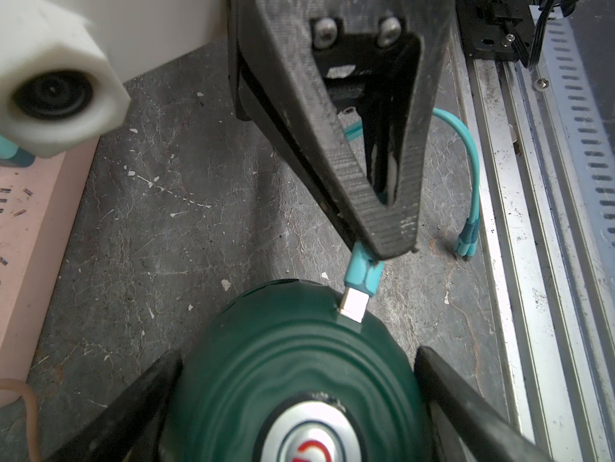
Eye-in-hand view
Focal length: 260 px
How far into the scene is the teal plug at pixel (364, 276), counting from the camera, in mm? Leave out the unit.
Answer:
78
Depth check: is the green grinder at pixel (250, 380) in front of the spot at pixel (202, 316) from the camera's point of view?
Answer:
Yes.
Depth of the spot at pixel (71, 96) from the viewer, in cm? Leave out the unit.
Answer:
6.5
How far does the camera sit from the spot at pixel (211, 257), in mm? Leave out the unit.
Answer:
187
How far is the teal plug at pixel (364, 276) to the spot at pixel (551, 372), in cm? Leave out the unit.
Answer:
20.5
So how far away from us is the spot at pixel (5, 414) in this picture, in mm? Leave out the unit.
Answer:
155
